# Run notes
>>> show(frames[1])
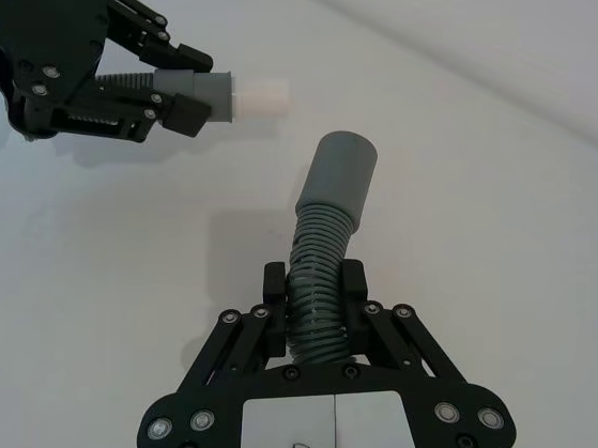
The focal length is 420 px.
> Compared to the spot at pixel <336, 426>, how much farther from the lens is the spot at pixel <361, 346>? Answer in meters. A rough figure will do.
0.05 metres
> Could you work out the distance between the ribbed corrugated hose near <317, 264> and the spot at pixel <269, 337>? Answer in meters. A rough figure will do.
0.03 metres
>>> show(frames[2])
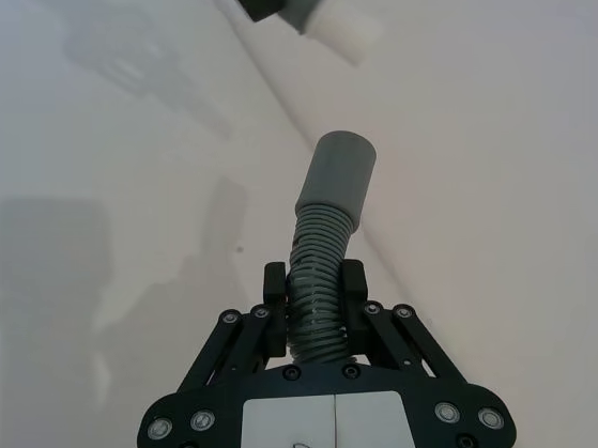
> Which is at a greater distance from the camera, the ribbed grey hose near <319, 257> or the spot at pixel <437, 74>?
The spot at pixel <437, 74>
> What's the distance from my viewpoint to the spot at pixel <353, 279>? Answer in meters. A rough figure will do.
0.16 metres
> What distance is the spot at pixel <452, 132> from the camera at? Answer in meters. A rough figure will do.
0.36 metres
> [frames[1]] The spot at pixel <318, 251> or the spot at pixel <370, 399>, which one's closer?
The spot at pixel <370, 399>
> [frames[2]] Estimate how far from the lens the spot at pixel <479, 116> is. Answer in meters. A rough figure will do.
0.36 metres
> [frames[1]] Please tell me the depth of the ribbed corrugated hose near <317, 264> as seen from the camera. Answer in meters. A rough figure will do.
0.16 metres
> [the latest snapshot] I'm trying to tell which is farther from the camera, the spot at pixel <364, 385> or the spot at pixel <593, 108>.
The spot at pixel <593, 108>
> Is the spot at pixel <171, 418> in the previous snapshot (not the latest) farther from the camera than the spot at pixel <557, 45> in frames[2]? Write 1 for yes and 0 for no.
0
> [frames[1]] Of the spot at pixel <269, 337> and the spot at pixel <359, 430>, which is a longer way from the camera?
The spot at pixel <269, 337>
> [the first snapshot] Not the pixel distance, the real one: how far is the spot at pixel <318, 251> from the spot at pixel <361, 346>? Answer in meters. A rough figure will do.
0.04 metres
